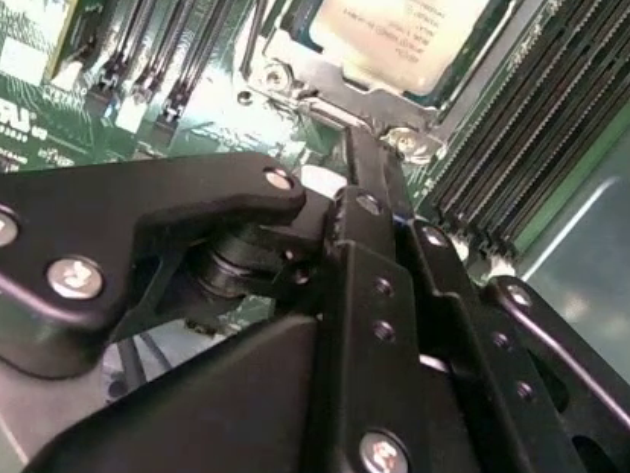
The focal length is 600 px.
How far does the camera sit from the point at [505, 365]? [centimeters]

Approximately 9.0 centimeters.

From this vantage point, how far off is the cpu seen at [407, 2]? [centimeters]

Approximately 17.1 centimeters.

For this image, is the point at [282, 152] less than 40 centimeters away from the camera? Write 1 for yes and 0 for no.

1

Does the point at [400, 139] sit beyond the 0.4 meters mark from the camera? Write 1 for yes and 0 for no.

0

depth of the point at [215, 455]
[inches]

Approximately 2.5 inches.

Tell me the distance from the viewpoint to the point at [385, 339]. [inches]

Approximately 3.3 inches.

